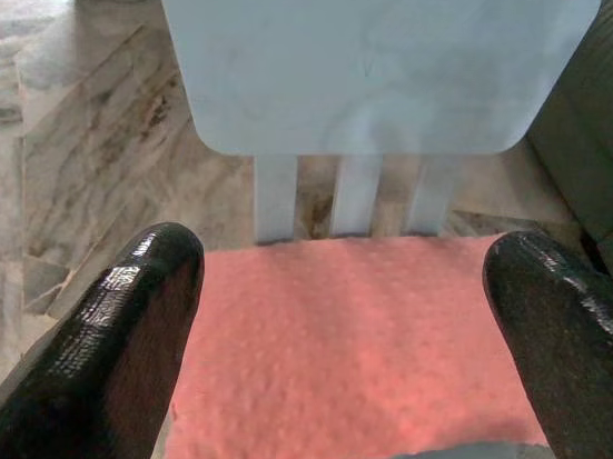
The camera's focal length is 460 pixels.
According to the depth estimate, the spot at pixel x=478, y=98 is 16.5 inches from the camera.
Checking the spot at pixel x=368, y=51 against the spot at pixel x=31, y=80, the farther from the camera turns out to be the spot at pixel x=31, y=80.
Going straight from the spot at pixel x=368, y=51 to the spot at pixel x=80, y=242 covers 28.4 inches.
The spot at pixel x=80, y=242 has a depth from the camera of 34.4 inches.
